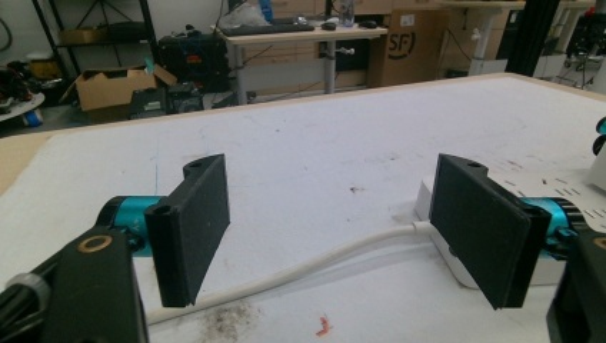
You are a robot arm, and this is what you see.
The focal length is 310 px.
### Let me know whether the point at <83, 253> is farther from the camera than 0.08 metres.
no

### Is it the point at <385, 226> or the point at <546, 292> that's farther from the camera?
point at <385, 226>

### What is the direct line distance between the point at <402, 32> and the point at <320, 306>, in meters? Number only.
2.665

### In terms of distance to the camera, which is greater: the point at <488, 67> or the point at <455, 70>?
point at <455, 70>

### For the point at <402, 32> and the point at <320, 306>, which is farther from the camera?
point at <402, 32>

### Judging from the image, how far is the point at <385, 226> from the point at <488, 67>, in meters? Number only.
2.368

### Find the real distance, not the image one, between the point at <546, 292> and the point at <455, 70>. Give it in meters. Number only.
2.987

